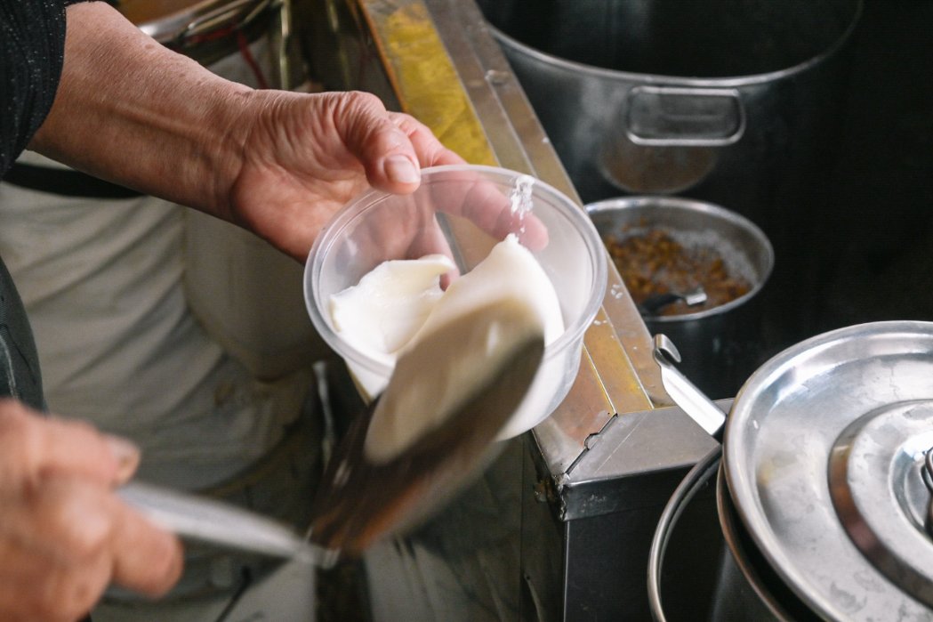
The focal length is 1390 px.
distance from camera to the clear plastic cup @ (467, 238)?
Somewhere near 62.6 centimeters.

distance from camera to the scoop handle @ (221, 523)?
Somewhere near 44.5 centimeters.

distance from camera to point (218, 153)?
Somewhere near 66.5 centimeters.

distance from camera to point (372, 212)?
Somewhere near 61.4 centimeters.

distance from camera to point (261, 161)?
Somewhere near 65.7 centimeters.

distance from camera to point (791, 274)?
Somewhere near 80.3 centimeters.

